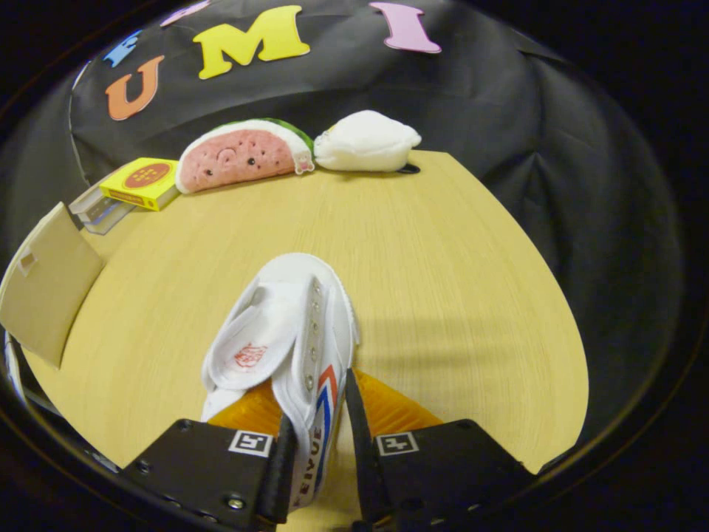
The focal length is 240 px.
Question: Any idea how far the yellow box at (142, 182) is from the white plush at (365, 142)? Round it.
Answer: about 0.53 meters

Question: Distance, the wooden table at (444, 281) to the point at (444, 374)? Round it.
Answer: about 0.10 meters

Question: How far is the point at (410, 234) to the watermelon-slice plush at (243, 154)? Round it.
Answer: about 0.34 meters

